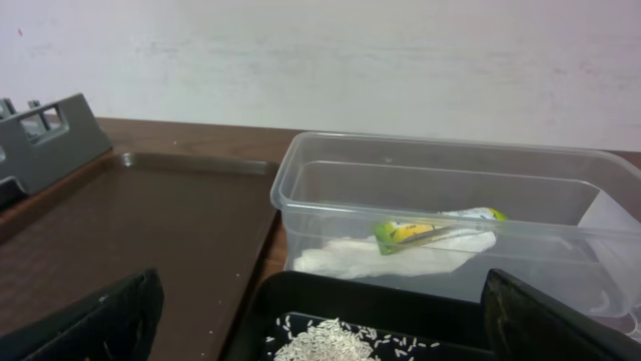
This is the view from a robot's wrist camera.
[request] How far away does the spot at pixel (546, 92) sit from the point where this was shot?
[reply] About 20.6in.
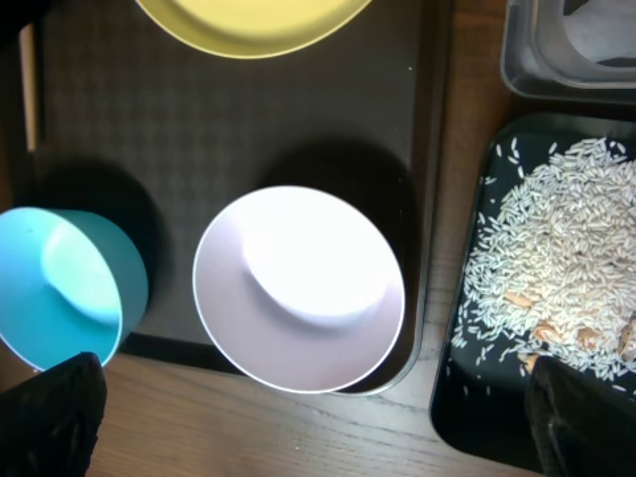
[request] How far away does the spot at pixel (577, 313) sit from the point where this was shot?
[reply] About 9.6in.
